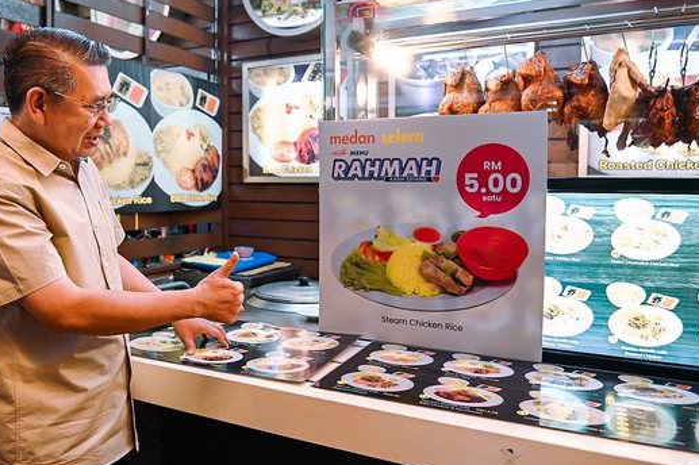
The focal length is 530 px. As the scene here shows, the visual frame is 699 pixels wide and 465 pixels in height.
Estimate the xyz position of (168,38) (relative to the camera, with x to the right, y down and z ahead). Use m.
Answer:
(-0.99, -1.06, 2.87)

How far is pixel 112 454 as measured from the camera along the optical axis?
4.33ft

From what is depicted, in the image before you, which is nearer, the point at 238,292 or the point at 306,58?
the point at 238,292

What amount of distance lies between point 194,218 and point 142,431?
1.39m

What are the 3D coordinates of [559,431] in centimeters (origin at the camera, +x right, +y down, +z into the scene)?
(40, 38, 103)

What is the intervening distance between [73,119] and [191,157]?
1575 mm

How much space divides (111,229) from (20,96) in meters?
0.41

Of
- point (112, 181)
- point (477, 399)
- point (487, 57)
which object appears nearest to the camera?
point (477, 399)

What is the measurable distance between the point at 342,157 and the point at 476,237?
474 millimetres

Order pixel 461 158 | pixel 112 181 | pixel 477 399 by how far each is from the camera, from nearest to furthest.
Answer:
1. pixel 477 399
2. pixel 461 158
3. pixel 112 181

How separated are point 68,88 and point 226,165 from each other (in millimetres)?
1859

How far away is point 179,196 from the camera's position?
272cm

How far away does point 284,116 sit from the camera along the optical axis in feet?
9.17

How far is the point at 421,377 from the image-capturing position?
131cm

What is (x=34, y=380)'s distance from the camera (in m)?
1.19

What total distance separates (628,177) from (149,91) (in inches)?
83.1

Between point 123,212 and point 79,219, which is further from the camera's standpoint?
point 123,212

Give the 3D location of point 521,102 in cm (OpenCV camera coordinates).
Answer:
(51, -39, 159)

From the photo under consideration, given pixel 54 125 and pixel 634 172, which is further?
pixel 634 172

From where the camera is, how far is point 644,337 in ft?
4.44

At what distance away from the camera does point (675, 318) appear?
4.37 ft

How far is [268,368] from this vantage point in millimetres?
1348

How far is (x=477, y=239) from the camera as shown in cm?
147
